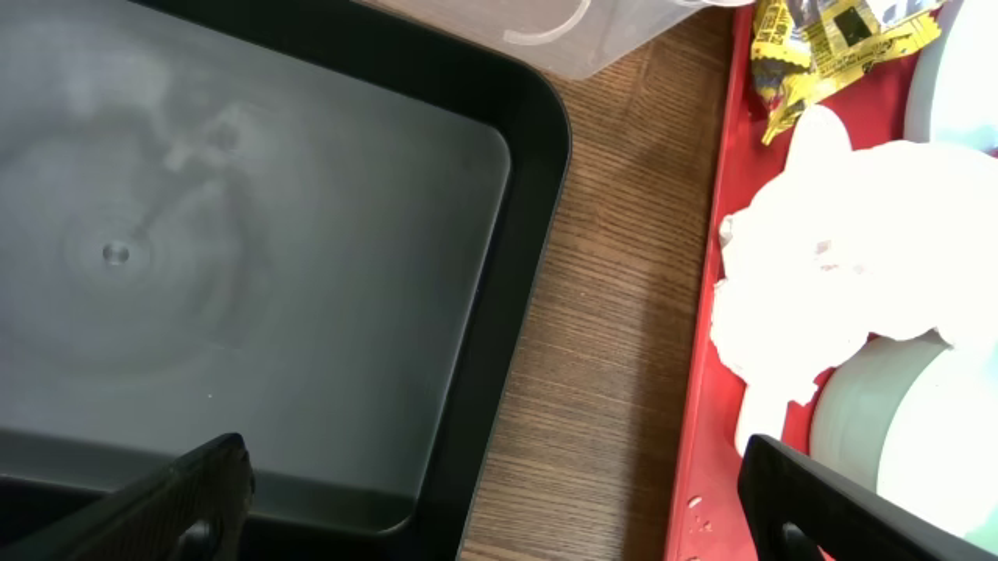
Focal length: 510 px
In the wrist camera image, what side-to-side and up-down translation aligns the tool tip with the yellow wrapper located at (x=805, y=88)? Go 12.0 cm to the right and 5.4 cm up.
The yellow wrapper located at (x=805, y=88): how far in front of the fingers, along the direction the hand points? The yellow wrapper located at (x=805, y=88): 13.8 cm.
